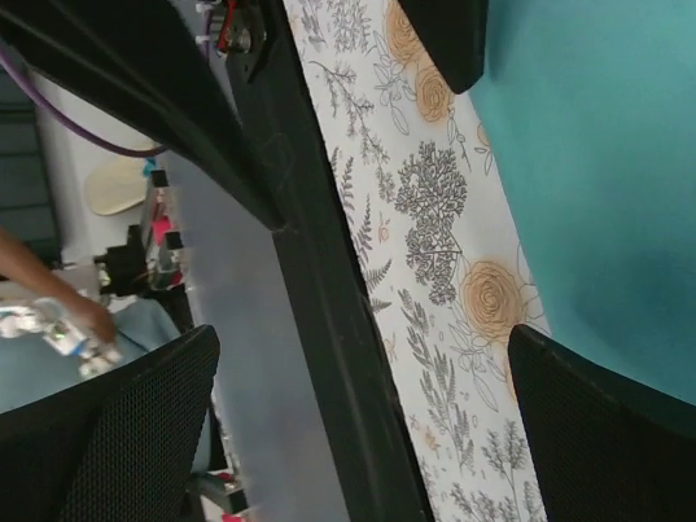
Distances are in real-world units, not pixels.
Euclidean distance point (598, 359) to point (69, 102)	248cm
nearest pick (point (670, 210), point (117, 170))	Point (670, 210)
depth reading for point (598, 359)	17cm
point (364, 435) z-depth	38cm
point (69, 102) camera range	219cm
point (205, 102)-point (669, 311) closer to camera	Point (205, 102)
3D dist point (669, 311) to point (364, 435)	27cm
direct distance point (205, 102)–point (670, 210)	13cm
